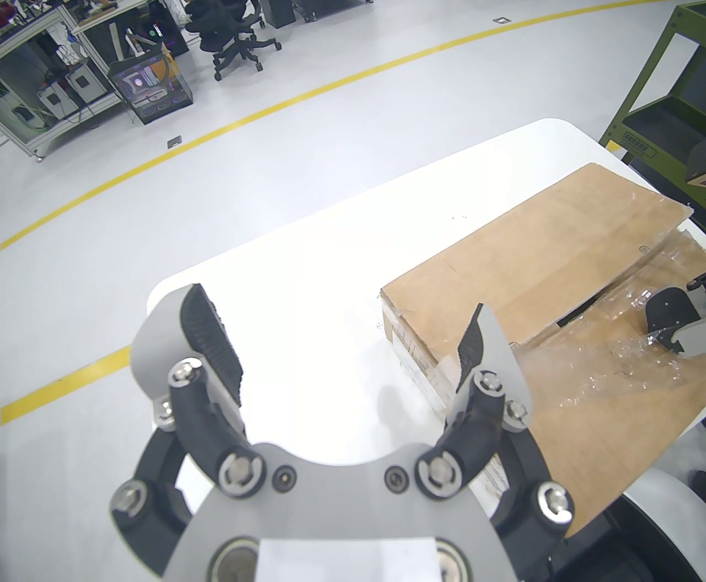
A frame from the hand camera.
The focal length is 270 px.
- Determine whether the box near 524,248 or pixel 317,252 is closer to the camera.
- I'd say the box near 524,248.
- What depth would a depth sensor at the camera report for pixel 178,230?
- It's about 1.50 m away.
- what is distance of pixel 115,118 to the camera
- Close to 2.30 m.
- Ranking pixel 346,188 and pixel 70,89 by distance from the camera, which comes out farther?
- Farther: pixel 70,89
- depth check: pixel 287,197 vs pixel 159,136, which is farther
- Pixel 159,136 sits farther back.
